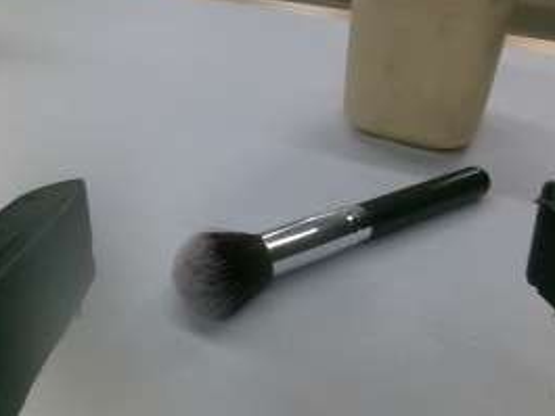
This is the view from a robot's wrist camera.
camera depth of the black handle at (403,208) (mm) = 215
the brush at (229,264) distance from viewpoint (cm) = 18
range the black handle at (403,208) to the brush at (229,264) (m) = 0.09
